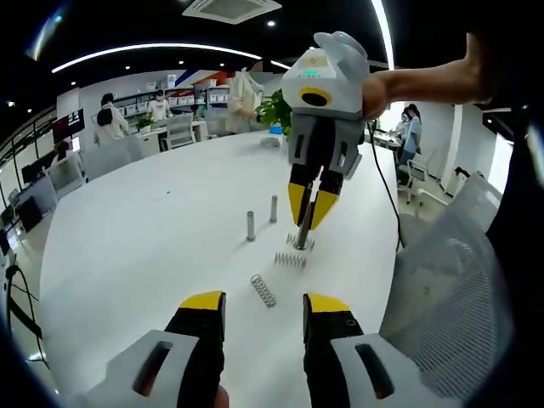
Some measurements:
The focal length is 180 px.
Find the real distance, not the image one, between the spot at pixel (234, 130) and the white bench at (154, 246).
approximately 153.1 centimetres

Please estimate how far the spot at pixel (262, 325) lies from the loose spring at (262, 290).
approximately 5.6 centimetres

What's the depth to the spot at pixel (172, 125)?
approximately 244.6 centimetres

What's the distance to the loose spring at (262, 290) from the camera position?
approximately 24.0 centimetres

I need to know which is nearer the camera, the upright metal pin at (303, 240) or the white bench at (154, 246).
the upright metal pin

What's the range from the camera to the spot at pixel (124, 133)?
approximately 160.6 centimetres

